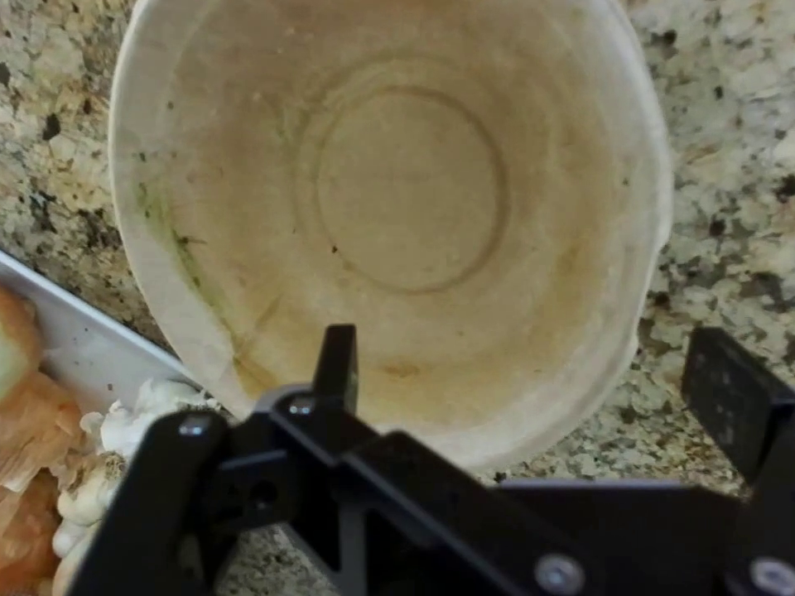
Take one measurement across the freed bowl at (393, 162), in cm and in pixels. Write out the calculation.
True size ~ 19.3 cm
Edges: (122, 234), (667, 234)
Size in the image = 667 - 122 = 545 px
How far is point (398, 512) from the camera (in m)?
0.08
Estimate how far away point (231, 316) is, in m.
0.26
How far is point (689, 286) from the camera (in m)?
0.26
